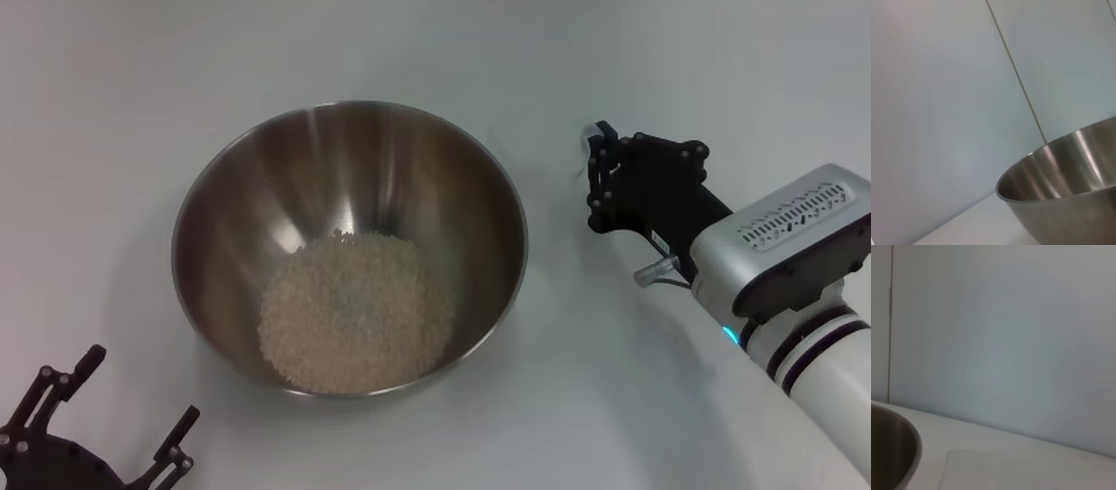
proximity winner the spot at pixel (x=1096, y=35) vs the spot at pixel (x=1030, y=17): spot at pixel (x=1030, y=17)
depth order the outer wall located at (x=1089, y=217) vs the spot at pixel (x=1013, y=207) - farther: spot at pixel (x=1013, y=207)
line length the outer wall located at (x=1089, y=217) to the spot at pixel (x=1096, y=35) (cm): 71
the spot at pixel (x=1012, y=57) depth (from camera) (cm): 68
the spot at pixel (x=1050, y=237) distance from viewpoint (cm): 24
